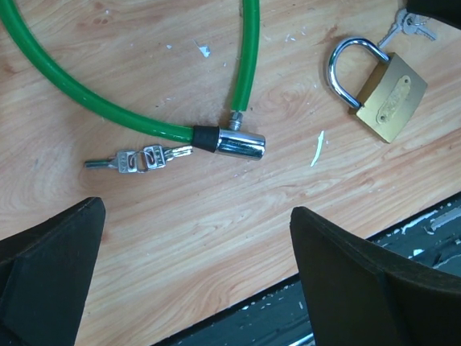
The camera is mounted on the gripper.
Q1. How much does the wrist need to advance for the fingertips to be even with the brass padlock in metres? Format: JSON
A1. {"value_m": 0.161}

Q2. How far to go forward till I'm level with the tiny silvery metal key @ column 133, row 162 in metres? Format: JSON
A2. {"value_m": 0.095}

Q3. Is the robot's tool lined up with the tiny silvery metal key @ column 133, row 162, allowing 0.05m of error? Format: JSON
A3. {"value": false}

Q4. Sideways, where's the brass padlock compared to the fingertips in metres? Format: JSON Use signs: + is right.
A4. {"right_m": 0.165}

